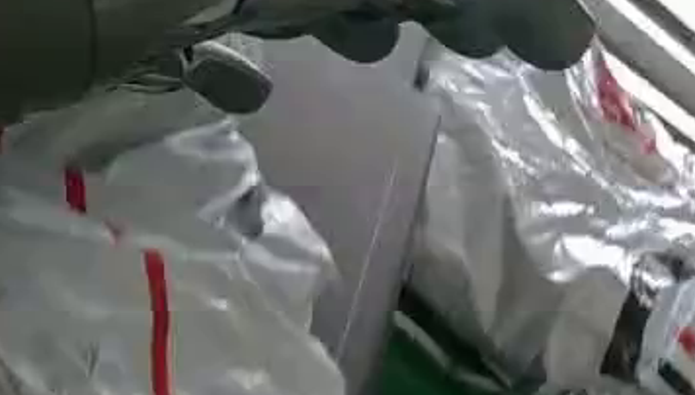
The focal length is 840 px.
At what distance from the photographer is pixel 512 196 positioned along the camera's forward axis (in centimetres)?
46.2

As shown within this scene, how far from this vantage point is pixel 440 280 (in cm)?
43.5

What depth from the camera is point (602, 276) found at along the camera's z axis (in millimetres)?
460

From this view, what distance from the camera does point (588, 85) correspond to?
61.6cm

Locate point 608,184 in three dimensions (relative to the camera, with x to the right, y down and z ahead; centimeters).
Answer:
(17.9, -0.8, 56.8)

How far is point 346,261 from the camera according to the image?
30.4 centimetres

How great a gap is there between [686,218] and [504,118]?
0.179 meters

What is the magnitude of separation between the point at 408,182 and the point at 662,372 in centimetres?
19.3

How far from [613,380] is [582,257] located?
7.1cm

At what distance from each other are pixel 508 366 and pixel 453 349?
0.031 m

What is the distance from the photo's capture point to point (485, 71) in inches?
20.63

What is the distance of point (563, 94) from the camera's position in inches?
22.77

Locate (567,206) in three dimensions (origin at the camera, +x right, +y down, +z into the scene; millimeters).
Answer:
(131, 6, 494)

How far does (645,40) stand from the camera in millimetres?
2592

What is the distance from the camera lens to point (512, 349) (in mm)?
440

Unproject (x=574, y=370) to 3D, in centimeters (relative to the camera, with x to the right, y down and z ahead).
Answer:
(12.3, 9.3, 44.1)
